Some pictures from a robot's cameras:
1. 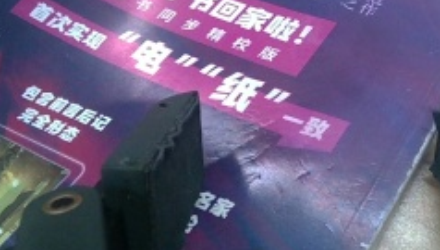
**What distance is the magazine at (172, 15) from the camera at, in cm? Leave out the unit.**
13.7

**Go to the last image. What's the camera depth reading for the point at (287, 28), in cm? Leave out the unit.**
12.2

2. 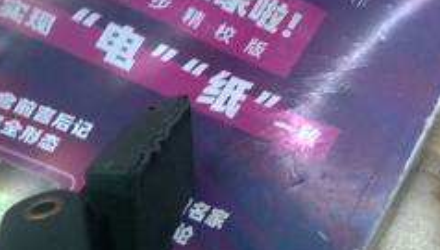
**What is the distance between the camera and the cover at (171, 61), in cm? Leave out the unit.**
11.3

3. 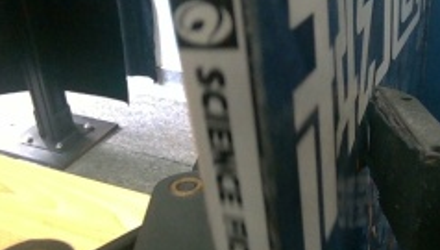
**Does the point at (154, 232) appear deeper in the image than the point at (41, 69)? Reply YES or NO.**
NO.

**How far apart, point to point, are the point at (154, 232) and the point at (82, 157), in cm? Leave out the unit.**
155.4

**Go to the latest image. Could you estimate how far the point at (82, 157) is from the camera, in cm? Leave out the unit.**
154.2

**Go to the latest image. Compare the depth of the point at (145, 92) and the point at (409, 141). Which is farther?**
point at (145, 92)

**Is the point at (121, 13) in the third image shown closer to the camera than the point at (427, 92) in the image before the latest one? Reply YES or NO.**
NO.

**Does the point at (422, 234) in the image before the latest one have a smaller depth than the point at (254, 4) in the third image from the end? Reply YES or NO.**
YES.

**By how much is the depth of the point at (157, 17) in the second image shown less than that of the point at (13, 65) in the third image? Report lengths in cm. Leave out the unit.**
137.0

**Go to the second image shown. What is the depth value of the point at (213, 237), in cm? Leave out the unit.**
10.3

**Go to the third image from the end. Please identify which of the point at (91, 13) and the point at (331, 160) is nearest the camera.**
point at (331, 160)

